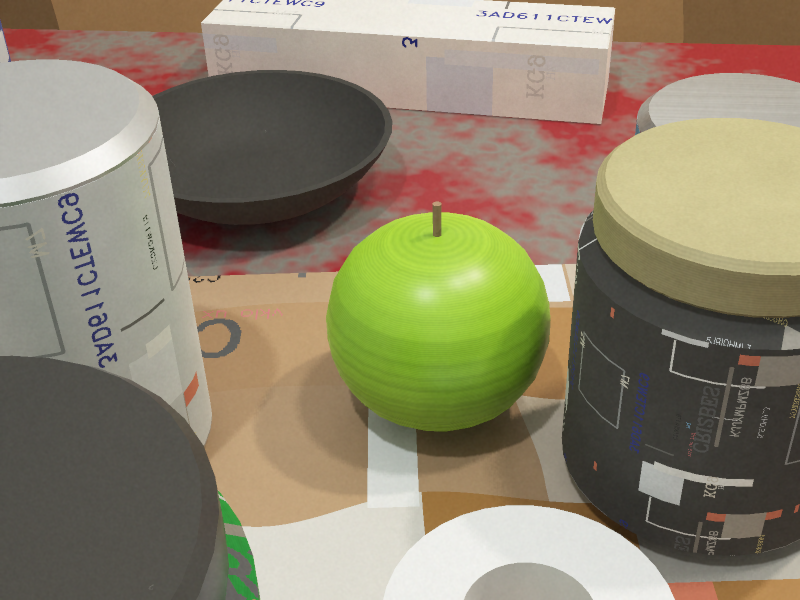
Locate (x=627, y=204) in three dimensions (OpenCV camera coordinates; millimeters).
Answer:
(53, -22, 250)

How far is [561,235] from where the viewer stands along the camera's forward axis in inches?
16.27

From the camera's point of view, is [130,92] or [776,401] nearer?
[776,401]

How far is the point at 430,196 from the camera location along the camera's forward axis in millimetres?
440

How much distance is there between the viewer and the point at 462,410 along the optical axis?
29.9cm

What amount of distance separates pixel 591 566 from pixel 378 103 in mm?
245

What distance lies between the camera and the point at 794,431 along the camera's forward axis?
0.829 ft

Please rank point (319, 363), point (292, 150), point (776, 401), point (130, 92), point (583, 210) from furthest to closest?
point (292, 150)
point (583, 210)
point (319, 363)
point (130, 92)
point (776, 401)

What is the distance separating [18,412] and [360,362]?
0.481 feet

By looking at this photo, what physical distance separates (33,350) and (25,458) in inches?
4.52

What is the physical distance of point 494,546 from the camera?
0.27m

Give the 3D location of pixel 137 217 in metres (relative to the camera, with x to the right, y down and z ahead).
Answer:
(-0.064, -0.020, 0.260)

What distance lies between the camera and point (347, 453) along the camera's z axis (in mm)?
320

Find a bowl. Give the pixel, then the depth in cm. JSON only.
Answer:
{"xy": [268, 143], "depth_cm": 47.1}

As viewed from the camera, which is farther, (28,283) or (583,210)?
(583,210)

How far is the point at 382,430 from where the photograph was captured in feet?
1.07

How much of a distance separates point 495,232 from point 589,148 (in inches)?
6.85

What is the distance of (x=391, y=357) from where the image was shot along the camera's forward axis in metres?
0.29
